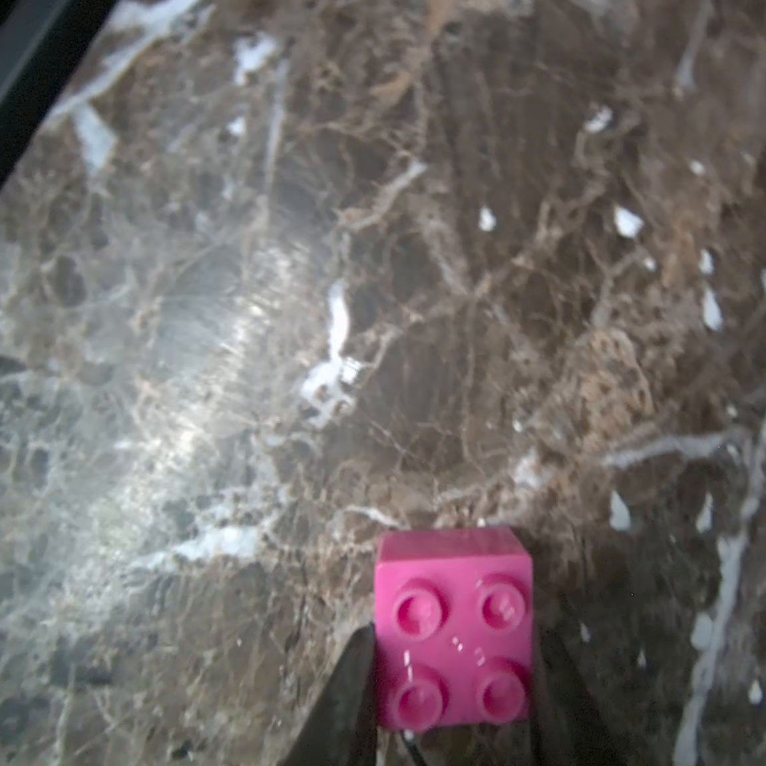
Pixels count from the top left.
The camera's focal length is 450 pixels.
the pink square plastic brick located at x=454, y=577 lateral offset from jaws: 0.1 cm right
